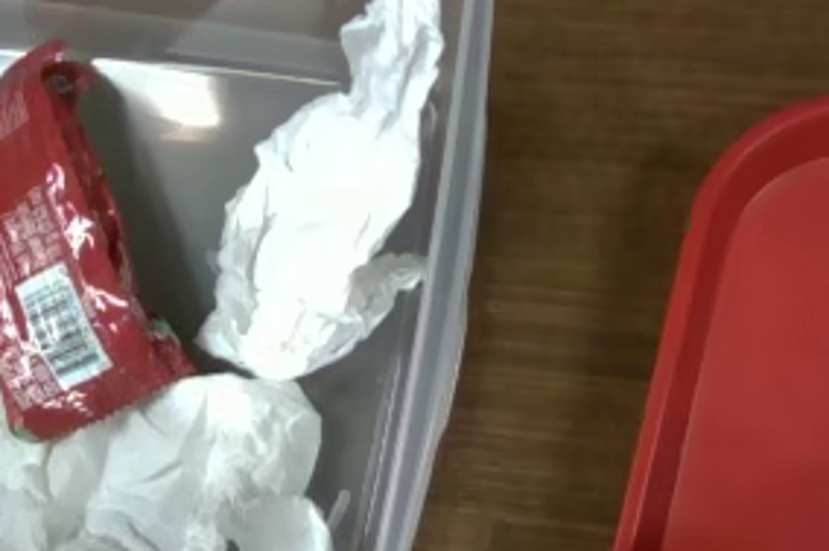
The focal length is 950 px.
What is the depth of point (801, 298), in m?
0.273
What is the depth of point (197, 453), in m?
0.264
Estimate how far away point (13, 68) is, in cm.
29.0
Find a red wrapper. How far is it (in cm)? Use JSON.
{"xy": [89, 357], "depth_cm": 26.3}
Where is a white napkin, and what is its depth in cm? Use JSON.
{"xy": [307, 287], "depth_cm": 25.4}
